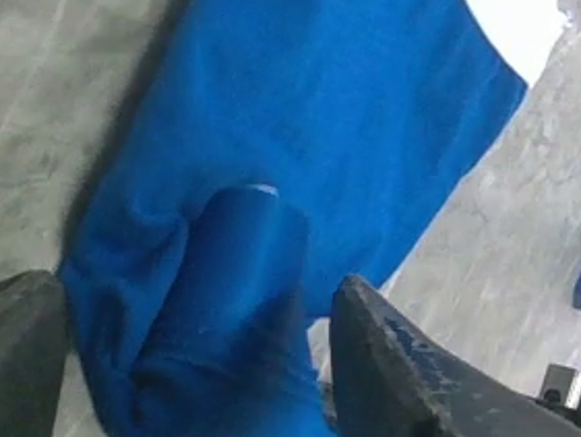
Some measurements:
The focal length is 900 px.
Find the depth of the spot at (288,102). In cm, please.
15.7 centimeters.
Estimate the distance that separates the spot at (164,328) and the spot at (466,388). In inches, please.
2.8 inches.
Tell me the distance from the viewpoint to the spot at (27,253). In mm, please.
143 millimeters.
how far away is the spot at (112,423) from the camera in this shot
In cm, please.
15.8 centimeters.
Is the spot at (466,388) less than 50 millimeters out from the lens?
No.
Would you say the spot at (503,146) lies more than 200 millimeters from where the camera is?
Yes.
